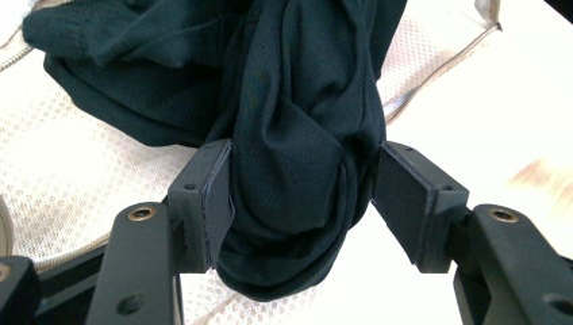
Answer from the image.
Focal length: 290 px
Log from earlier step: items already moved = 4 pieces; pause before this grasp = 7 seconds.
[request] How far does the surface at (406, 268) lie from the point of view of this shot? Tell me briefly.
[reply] 144 mm from the camera.
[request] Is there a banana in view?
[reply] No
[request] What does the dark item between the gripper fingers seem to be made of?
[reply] Soft knit fabric
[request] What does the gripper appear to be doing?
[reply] Picking up or handling laundry
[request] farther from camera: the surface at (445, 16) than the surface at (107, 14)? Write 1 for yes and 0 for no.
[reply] 1
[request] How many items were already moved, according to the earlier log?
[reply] The log says 4 pieces were already moved.
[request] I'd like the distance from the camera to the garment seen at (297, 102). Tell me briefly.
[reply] The depth is 90 mm.
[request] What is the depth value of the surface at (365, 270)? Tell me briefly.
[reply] Maybe 139 mm.
